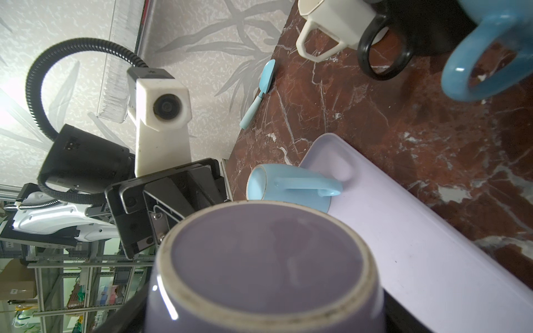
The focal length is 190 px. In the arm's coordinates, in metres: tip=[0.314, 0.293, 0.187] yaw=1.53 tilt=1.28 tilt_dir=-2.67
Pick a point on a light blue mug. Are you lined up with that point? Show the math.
Light blue mug: at (288, 187)
Where the gripper would land if lowered vertically: (415, 276)
Offset right in the picture ~ -0.072 m
Offset up in the picture ~ 0.092 m
Picture right, in the arm's axes = (cos(yaw), sin(yaw)) = (cos(1.53), sin(1.53)) = (0.041, 0.999)
Picture up, in the arm's axes = (-sin(yaw), cos(yaw)) = (-0.999, 0.041)
Move = offset right * picture right + offset up * picture up = -0.072 * (0.041, 0.999) + 0.092 * (-0.999, 0.041) = (-0.095, -0.068) m
Goal = tip + move = (0.314, 0.293) + (-0.095, -0.068) = (0.219, 0.225) m
Distance to move = sqrt((-0.095)**2 + (-0.068)**2) = 0.117 m
Lined up (within 0.02 m)? 0.117 >= 0.02, so no
